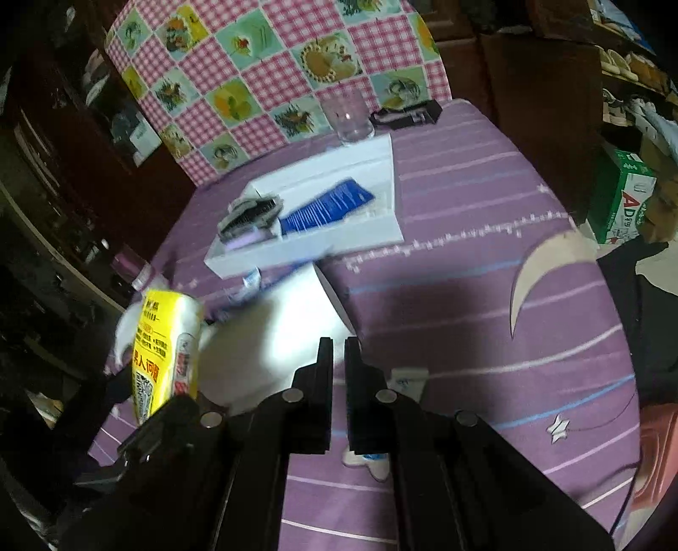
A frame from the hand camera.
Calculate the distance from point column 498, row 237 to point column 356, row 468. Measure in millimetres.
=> I'd say 233 millimetres.
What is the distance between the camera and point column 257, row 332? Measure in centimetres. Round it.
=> Roughly 19 centimetres from the viewpoint.
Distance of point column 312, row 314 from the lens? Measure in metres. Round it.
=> Its depth is about 0.18 metres.
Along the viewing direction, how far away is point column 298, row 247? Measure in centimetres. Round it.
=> Estimated at 28 centimetres.
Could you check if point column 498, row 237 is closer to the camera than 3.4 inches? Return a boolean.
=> false
